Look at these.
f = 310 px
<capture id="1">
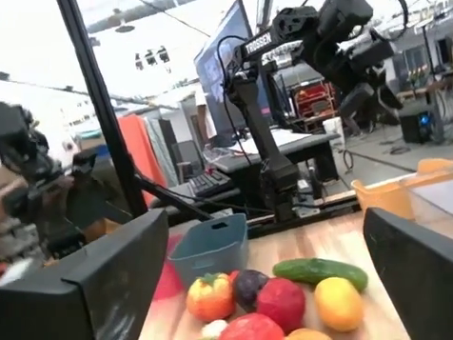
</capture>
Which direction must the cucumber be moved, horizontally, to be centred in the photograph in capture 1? Left.
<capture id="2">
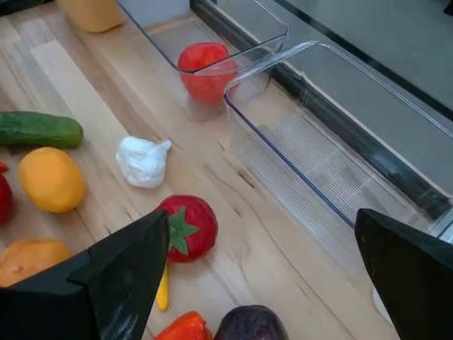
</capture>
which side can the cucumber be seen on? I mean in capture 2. Left.
